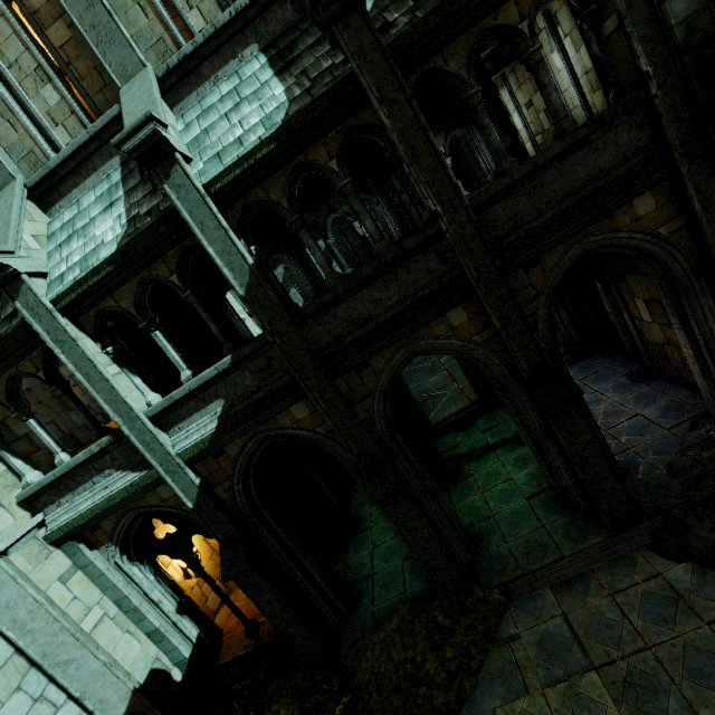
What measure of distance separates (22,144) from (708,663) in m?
13.4

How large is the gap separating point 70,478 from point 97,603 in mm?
2701

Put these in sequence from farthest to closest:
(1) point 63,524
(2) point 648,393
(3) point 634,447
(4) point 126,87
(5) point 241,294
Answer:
(2) point 648,393, (3) point 634,447, (1) point 63,524, (4) point 126,87, (5) point 241,294

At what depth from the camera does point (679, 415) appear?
7566mm

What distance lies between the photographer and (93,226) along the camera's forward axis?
6.11 meters

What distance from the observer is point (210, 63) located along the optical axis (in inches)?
245

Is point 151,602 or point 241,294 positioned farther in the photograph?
point 151,602

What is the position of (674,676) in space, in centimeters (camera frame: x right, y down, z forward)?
(406, 408, 458)

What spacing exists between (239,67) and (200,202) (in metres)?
2.72

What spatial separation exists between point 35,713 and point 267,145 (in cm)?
986

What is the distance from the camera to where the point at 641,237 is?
5.60 m

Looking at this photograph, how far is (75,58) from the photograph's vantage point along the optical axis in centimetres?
627

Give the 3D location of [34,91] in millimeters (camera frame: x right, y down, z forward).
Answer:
(-5806, -4783, 6418)

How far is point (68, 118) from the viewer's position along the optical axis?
6.52m

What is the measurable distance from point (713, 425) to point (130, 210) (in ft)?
37.0

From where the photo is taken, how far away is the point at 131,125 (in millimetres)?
4809

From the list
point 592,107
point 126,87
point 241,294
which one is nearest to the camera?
point 241,294

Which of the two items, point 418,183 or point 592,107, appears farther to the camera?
point 592,107

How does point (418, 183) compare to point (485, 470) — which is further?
point (485, 470)

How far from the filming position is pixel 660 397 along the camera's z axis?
828 centimetres

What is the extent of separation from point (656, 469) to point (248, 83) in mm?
10020

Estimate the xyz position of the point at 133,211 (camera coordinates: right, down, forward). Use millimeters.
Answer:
(-3620, -2356, 5777)

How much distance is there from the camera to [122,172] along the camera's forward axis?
6375mm
